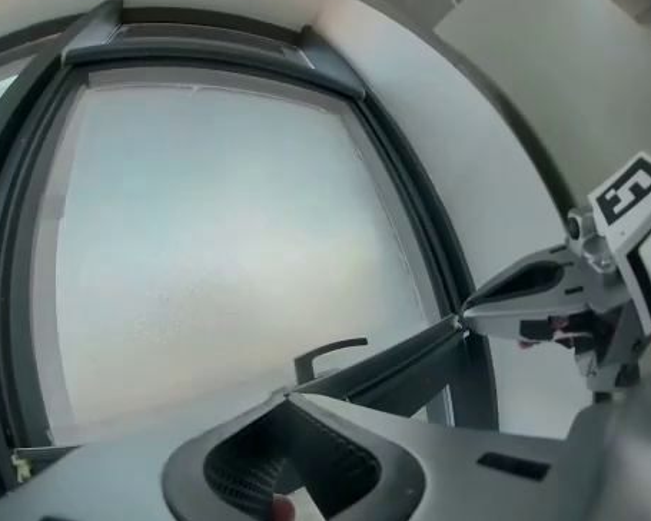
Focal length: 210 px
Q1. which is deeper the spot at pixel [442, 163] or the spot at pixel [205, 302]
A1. the spot at pixel [442, 163]

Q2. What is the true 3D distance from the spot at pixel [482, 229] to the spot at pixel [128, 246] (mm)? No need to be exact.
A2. 718mm

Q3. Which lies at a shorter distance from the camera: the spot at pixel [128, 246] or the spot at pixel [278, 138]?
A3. the spot at pixel [128, 246]

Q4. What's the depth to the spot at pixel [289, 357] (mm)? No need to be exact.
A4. 312mm

